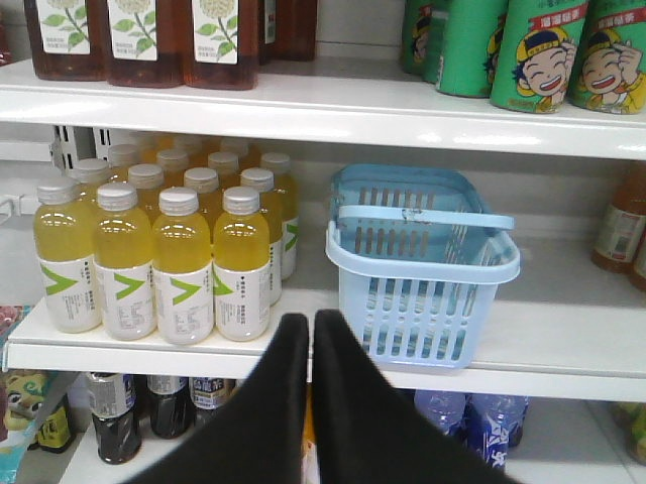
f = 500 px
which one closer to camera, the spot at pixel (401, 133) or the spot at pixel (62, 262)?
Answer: The nearer one is the spot at pixel (401, 133).
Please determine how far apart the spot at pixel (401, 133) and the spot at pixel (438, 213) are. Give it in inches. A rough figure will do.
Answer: It comes to 4in.
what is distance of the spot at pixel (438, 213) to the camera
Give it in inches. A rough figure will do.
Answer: About 19in.
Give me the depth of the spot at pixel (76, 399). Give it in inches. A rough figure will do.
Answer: Its depth is about 43in.
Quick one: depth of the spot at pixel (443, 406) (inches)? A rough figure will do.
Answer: That's 28in.
